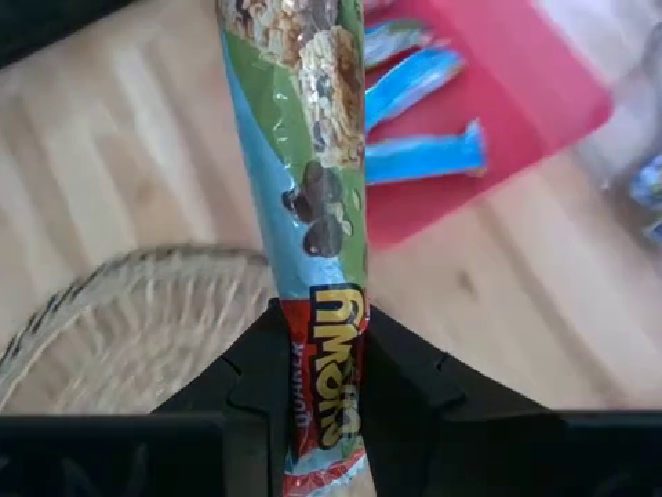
From this vantage point, how far off is point <214, 457>?
Answer: 1.3 inches
Which is more close to camera, point <126, 191> or point <233, 395>?
Answer: point <233, 395>
Verify: point <48, 79> has smaller depth from the camera than point <304, 247>. Reply YES or NO.
Answer: NO
